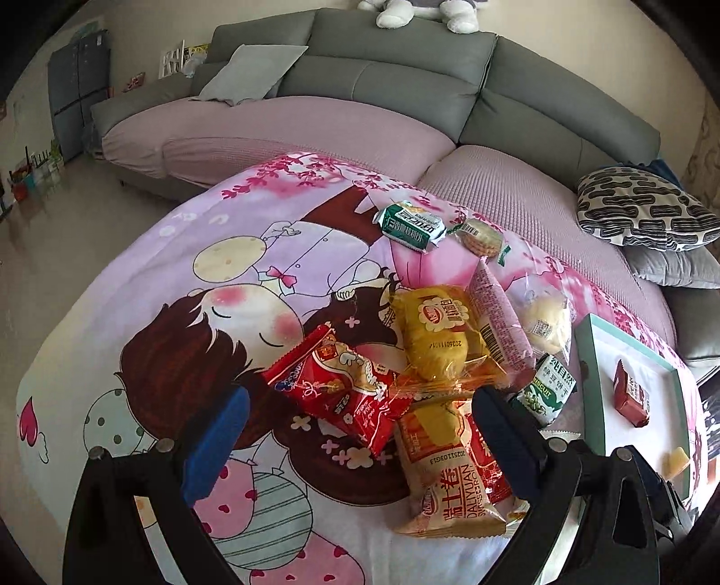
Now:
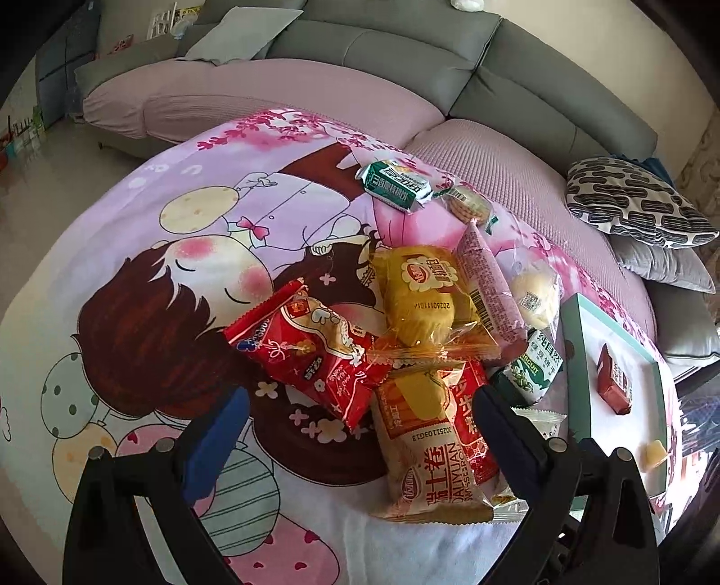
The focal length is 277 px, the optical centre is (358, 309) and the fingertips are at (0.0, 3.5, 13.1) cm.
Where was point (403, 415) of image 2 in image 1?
[422, 442]
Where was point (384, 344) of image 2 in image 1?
[405, 380]
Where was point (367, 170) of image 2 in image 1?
[383, 214]
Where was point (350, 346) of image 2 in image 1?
[374, 384]
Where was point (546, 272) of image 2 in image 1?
[557, 297]
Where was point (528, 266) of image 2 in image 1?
[541, 293]
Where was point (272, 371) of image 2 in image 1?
[306, 407]
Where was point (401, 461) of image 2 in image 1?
[421, 482]
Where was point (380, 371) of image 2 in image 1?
[402, 404]
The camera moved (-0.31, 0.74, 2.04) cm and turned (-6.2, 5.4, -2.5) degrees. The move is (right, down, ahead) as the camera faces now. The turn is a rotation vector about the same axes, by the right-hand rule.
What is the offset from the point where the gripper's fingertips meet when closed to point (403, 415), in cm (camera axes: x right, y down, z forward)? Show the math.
Match in image 1: (422, 442)
Lens distortion: too large to triangulate
Depth by eye ~ 13.0 cm
Right of the camera ~ 2.2 cm
Down from the camera ~ 5.3 cm
From the fingertips = (right, down, depth) - fingertips = (2.2, 5.3, 13.0) - (0.0, 3.5, 13.1) = (2.2, 1.8, -0.1) cm
If I closed now, would that point be between the fingertips? maybe
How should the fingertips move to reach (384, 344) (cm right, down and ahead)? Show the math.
Match in image 1: (405, 380)
Lens distortion: too large to triangulate
Depth by eye ~ 15.0 cm
Right of the camera = (x - centre x) * depth / focal length = (384 - 358) * 15.0 / 277 = 1.4 cm
Down from the camera = (y - centre y) * depth / focal length = (344 - 309) * 15.0 / 277 = 1.9 cm
From the fingertips = (right, down, depth) - fingertips = (1.4, 1.9, 15.0) - (0.0, 3.5, 13.1) = (1.4, -1.6, 1.9) cm
If I closed now, would that point be between the fingertips? no
